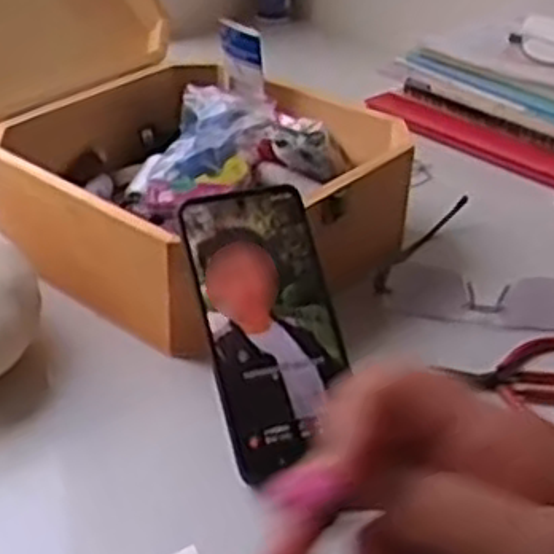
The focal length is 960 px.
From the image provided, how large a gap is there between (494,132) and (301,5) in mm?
428

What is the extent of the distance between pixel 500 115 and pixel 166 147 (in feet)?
1.03

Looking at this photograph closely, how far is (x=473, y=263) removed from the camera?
796 mm

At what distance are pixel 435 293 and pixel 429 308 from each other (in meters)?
0.01

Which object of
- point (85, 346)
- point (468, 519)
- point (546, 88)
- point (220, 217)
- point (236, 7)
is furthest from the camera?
point (236, 7)

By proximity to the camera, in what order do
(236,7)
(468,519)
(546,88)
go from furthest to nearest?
1. (236,7)
2. (546,88)
3. (468,519)

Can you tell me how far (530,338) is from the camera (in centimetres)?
66.0

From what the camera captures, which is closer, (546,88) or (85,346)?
(85,346)

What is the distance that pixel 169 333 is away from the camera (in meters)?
0.60

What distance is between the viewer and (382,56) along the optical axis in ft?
3.86

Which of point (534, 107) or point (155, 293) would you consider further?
point (534, 107)

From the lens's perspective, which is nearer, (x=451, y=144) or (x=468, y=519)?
(x=468, y=519)

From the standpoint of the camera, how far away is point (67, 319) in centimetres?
61.8

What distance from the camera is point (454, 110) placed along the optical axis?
35.87 inches

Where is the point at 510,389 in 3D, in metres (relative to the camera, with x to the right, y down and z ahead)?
(0.138, 0.067, 0.593)

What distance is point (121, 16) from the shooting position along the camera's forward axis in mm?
831

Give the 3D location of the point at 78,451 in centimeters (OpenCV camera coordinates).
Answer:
(-12.4, 10.9, 59.5)

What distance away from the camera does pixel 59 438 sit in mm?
595

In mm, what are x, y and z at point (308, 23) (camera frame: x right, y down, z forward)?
(38, -317, 1217)

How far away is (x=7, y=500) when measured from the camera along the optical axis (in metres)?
0.59

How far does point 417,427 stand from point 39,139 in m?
0.58

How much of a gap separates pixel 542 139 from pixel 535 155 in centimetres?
1.5

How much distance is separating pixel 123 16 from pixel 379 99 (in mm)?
259
